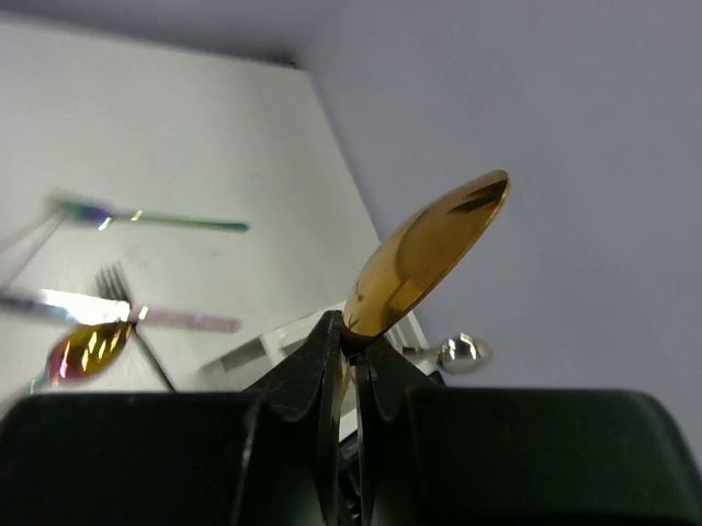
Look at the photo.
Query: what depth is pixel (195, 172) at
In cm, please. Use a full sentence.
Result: The depth of pixel (195, 172) is 48.9 cm.
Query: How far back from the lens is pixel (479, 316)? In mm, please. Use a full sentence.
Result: Pixel (479, 316) has a depth from the camera of 628 mm.
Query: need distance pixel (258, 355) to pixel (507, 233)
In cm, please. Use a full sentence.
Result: A string stretched from pixel (258, 355) to pixel (507, 233) would measure 37.1 cm.
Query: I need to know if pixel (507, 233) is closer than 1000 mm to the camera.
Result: Yes.
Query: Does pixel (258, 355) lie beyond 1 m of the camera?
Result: No.
